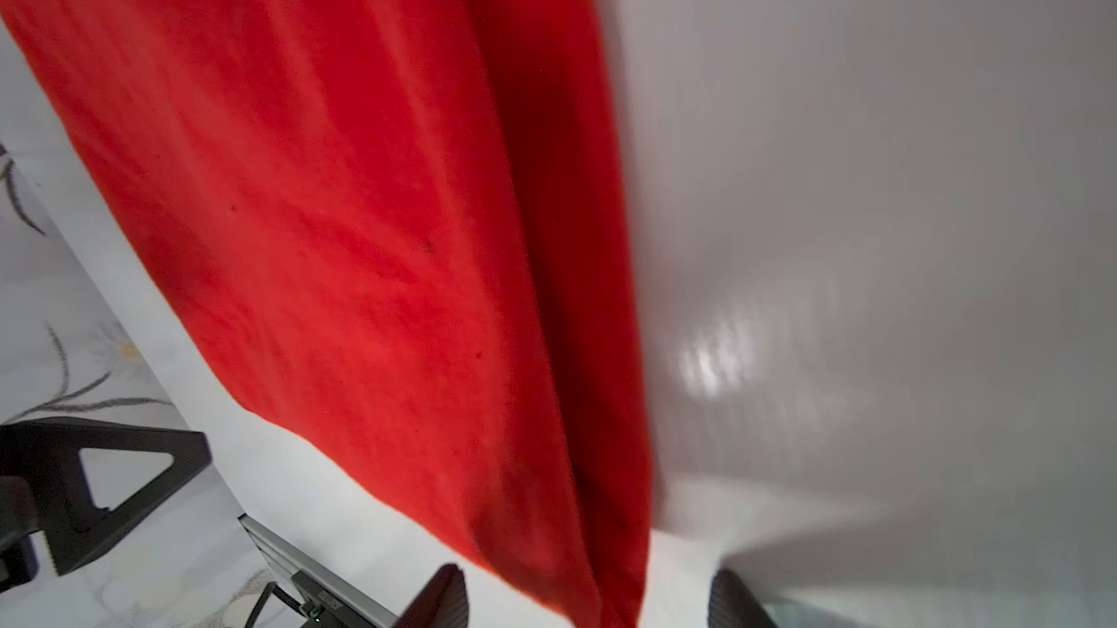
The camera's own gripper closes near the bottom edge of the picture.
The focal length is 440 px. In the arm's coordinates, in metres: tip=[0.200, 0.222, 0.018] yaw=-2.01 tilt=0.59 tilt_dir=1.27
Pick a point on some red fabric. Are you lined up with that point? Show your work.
Red fabric: at (343, 133)
Where the gripper would land: (599, 569)
Error right in the picture: about -0.053 m
Error up in the picture: about 0.081 m
Picture right, in the arm's axes = (cos(yaw), sin(yaw)) = (cos(-2.01), sin(-2.01)) = (-0.425, -0.905)
Picture up, in the arm's axes = (-sin(yaw), cos(yaw)) = (0.905, -0.425)
Move = error right * picture right + error up * picture up = -0.053 * (-0.425, -0.905) + 0.081 * (0.905, -0.425) = (0.096, 0.014) m
Target = tip + move = (0.200, 0.222) + (0.096, 0.014) = (0.296, 0.236) m
Distance to move = sqrt(0.096^2 + 0.014^2) = 0.097 m
Lined up (within 0.02 m)? 0.097 >= 0.02, so no
